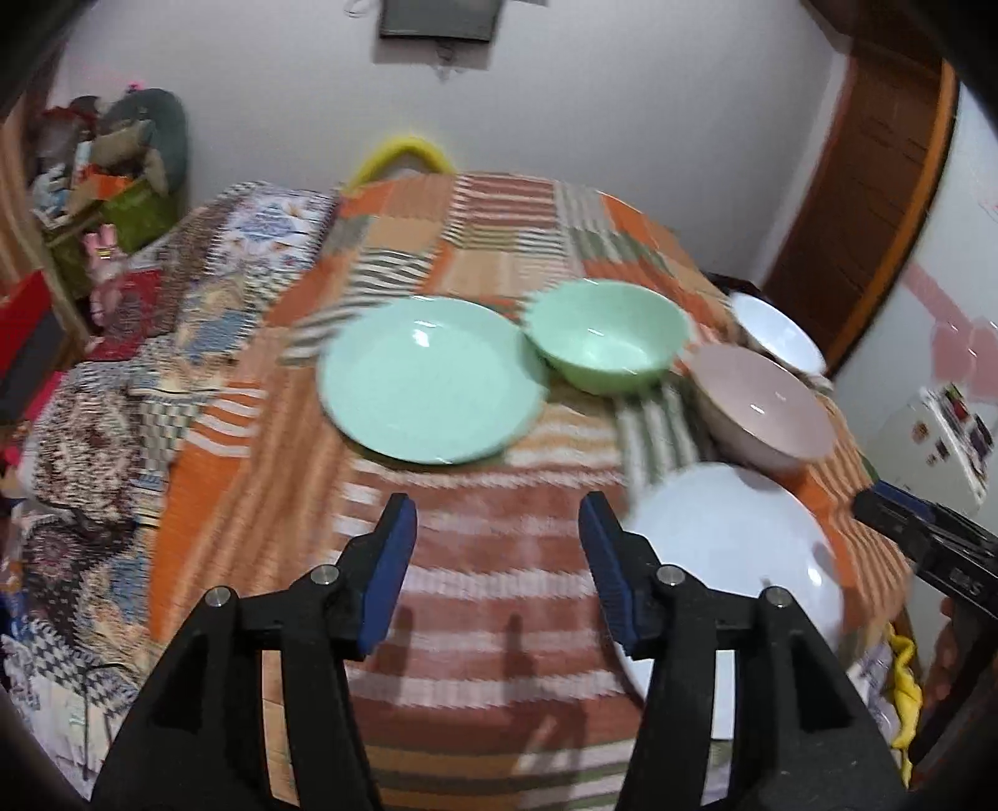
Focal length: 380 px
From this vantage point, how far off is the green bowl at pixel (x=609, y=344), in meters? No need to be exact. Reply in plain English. The distance from the camera to the green bowl at pixel (x=609, y=344) is 0.37m.
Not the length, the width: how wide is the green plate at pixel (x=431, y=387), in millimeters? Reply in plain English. The width of the green plate at pixel (x=431, y=387) is 190mm.
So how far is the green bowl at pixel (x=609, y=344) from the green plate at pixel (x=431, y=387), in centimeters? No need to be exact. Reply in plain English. The actual distance between the green bowl at pixel (x=609, y=344) and the green plate at pixel (x=431, y=387) is close to 18cm.
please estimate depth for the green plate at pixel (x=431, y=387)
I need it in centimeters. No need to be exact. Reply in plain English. The green plate at pixel (x=431, y=387) appears at a camera distance of 31cm.
